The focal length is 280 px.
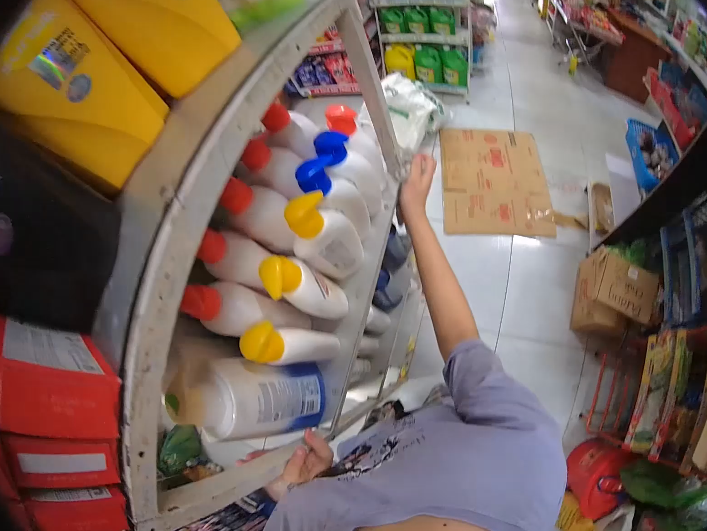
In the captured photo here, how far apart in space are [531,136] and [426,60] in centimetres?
82.4

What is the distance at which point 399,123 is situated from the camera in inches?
54.43

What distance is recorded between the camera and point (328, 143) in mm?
277

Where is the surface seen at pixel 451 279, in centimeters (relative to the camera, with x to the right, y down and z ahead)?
(13.9, 2.0, 38.1)

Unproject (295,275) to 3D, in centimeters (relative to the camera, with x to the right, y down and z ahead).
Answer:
(-5.3, 0.9, 25.3)

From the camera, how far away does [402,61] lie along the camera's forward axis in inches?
57.55

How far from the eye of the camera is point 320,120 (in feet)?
7.136

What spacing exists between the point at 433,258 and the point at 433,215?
1043mm

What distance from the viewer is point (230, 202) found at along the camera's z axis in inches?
10.22

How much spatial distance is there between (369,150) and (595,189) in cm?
145.0

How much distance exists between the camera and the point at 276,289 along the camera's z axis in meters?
0.232

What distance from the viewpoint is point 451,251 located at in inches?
51.00

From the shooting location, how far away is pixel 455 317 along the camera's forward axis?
0.354m

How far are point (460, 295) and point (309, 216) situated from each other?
0.237m

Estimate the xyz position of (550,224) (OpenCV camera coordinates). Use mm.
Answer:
(1015, -218, 1168)

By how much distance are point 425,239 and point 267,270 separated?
9.89 inches

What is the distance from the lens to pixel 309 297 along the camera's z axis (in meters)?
0.272

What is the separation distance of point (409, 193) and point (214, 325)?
317mm
